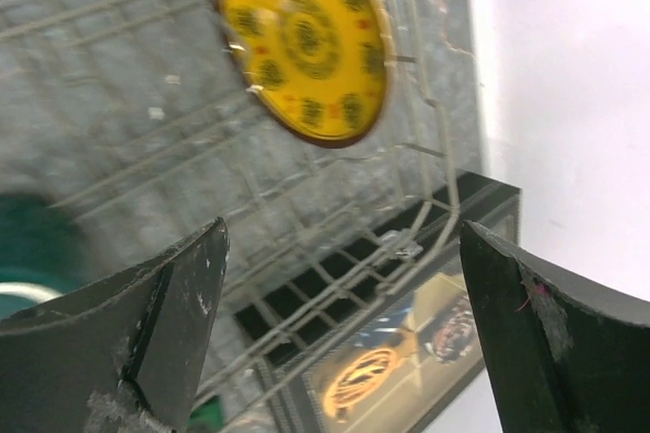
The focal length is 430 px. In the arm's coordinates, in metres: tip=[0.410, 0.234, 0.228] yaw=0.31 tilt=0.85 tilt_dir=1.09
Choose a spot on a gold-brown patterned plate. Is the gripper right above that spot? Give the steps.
Gold-brown patterned plate: at (298, 3)
Spot straight below the gripper: (158, 132)
Gap right in the image: about 0.071 m
Gap up in the image: about 0.084 m
Image right, in the arm's axes = (cos(yaw), sin(yaw)) = (cos(0.31), sin(0.31)) = (0.952, 0.305)
Image up, in the arm's axes = (-sin(yaw), cos(yaw)) = (-0.305, 0.952)
Move = gap right * image right + gap up * image up = 0.071 * (0.952, 0.305) + 0.084 * (-0.305, 0.952) = (0.042, 0.102) m
New position = tip + move = (0.410, 0.234) + (0.042, 0.102) = (0.452, 0.336) m
Length of the move = sqrt(0.042^2 + 0.102^2) = 0.110 m
Lined up (within 0.02 m)? 0.110 >= 0.02, so no
